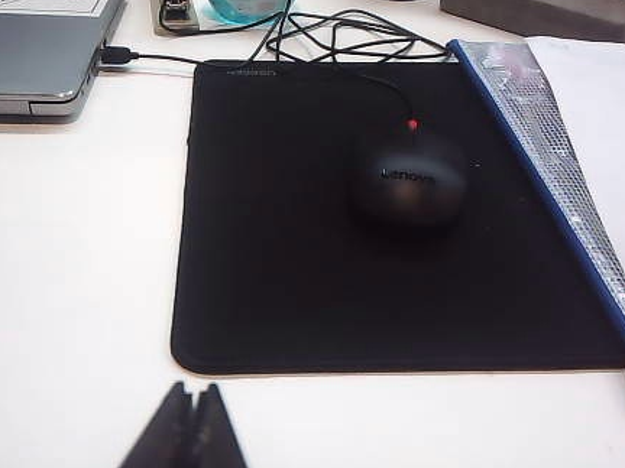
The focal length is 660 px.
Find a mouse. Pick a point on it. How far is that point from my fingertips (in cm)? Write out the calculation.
Where the fingertips would meet: at (197, 411), depth ≈ 9.6 cm
Mouse: at (405, 172), depth ≈ 33.2 cm
Forward = object depth - fingertip depth = 33.2 - 9.6 = 23.6 cm
Right of the fingertips ≈ 8.3 cm
Down from the fingertips ≈ -2.8 cm
Distance = sqrt(forward^2 + right^2 + down^2) = sqrt(23.6^2 + 8.3^2 + (-2.8)^2) = 25.2 cm
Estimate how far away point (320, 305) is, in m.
0.29
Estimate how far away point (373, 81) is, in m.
0.48
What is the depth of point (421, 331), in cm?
28.0
